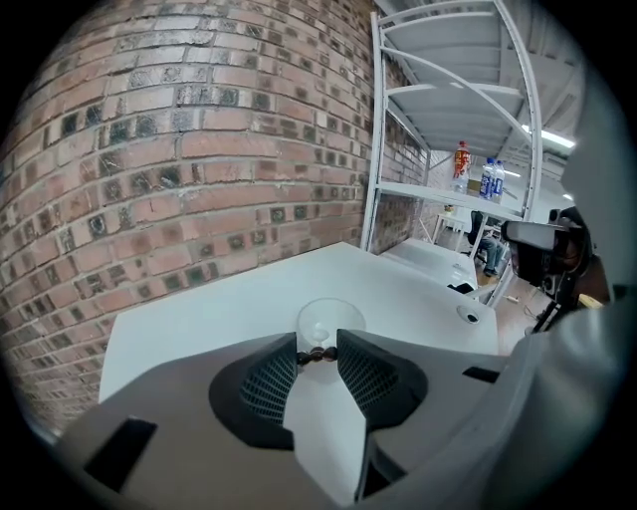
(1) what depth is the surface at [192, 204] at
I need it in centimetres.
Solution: About 27.0 centimetres.
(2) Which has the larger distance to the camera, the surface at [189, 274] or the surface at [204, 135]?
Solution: The surface at [189, 274].
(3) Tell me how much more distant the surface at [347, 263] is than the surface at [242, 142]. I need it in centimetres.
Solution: About 20.0 centimetres.
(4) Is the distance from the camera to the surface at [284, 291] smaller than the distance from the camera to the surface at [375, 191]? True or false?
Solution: True.
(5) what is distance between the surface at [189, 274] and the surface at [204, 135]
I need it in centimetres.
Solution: About 32.9 centimetres.
